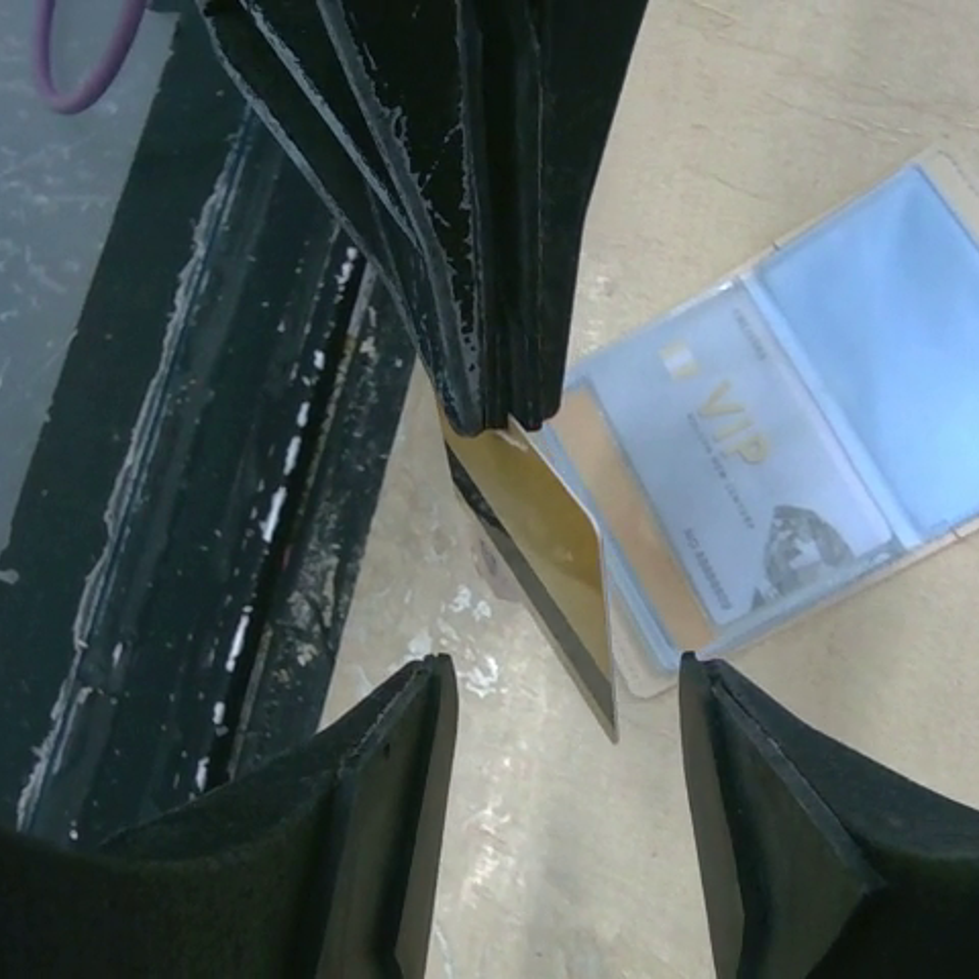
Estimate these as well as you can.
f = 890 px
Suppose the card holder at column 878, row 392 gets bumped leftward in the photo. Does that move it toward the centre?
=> Yes.
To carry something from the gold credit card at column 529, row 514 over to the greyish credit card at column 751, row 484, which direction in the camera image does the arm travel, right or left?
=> Right.
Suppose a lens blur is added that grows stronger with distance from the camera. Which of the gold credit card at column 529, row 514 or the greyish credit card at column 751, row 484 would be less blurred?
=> The gold credit card.
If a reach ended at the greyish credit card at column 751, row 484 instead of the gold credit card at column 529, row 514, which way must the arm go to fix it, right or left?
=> Left.
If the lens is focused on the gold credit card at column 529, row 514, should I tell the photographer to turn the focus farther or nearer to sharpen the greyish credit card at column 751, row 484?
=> Farther.
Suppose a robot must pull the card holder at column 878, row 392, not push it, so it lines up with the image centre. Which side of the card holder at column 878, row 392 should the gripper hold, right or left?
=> Left.
